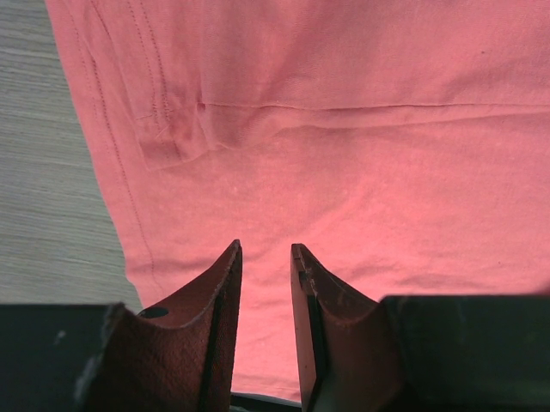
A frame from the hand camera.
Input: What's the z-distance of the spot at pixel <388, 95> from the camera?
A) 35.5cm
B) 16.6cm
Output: B
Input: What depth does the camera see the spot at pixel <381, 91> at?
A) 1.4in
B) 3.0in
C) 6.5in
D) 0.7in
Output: C
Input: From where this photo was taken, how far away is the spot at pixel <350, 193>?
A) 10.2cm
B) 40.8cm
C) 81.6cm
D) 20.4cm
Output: D
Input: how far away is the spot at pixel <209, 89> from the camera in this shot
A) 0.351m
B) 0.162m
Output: B
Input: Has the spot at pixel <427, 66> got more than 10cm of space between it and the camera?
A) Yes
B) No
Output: A
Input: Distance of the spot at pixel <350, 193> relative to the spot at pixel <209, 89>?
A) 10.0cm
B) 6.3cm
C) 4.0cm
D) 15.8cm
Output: A
